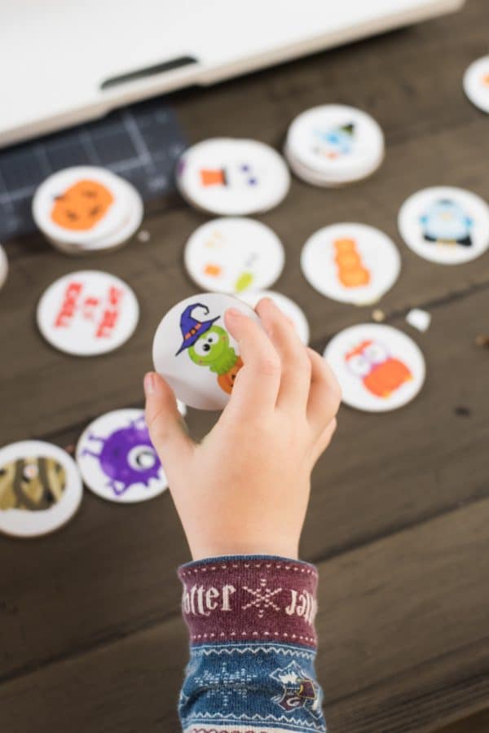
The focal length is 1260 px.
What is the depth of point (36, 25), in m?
0.699
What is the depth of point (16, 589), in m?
0.586
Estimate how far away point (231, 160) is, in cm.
73.0
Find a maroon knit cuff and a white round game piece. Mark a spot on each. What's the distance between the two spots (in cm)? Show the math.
Maroon knit cuff: at (250, 599), depth ≈ 50.6 cm
White round game piece: at (200, 349), depth ≈ 54.1 cm
Difference in the image plane ≈ 10.3 cm
Depth difference = 54.1 − 50.6 = 3.5 cm
Total distance = √(difference in the image plane² + depth difference²) = √(10.3² + 3.5²) = 10.9 cm
